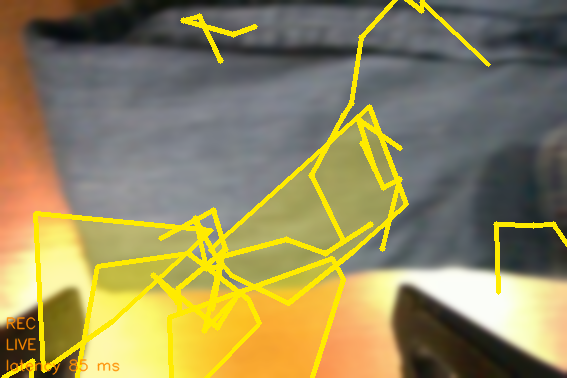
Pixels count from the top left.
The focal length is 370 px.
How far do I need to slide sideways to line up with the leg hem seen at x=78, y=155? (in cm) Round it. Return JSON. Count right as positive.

{"right_cm": -9}

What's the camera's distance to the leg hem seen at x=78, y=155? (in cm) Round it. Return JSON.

{"estimate_cm": 21}

